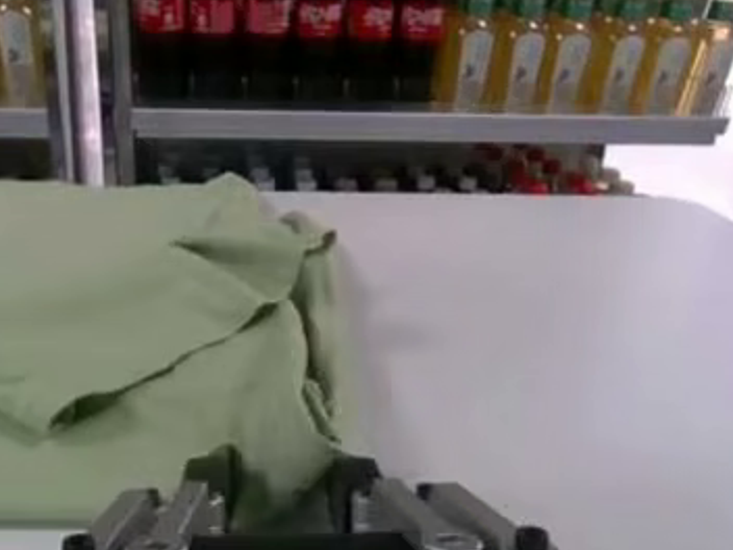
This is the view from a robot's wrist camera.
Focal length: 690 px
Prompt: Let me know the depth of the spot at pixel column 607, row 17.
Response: about 41.9 inches

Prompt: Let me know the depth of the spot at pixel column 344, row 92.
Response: about 39.9 inches

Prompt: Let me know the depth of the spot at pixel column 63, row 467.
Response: about 8.4 inches

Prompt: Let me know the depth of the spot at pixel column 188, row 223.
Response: about 15.4 inches

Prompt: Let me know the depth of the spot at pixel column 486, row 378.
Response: about 11.7 inches

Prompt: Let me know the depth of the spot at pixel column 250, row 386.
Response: about 10.1 inches

